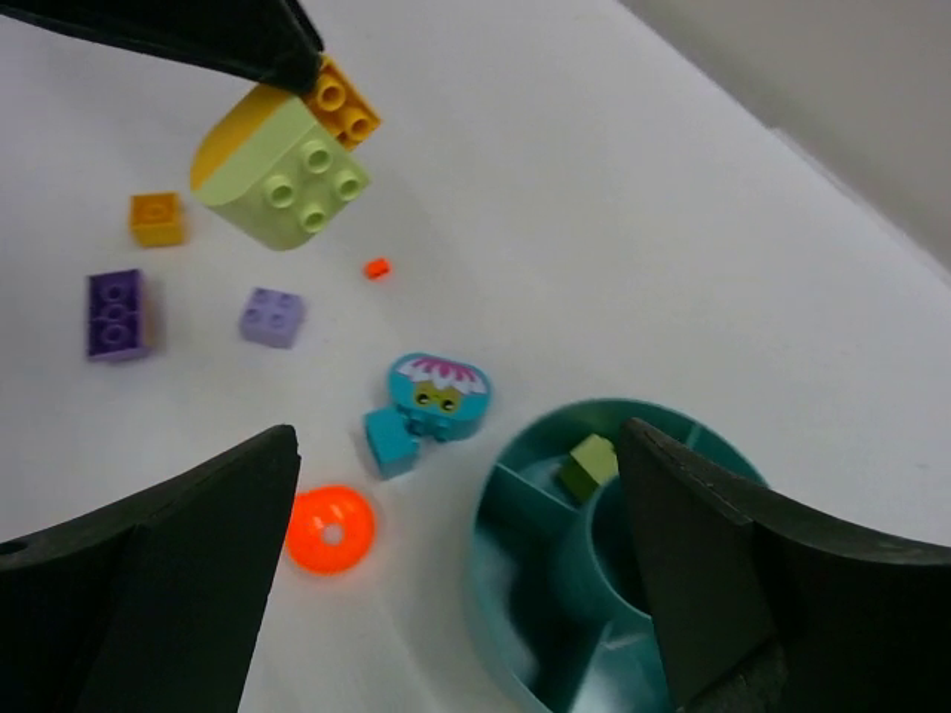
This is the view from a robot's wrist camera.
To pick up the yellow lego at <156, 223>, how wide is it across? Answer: about 3.7 cm
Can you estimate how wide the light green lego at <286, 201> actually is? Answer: about 4.2 cm
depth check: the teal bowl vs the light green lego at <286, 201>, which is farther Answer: the teal bowl
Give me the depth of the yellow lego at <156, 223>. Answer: about 40.2 cm
